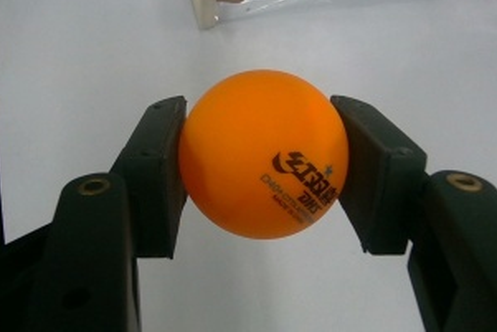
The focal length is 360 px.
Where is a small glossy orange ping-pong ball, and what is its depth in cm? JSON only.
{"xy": [263, 156], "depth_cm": 8.3}
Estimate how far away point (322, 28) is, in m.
0.244
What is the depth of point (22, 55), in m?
0.264
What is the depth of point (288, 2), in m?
0.248
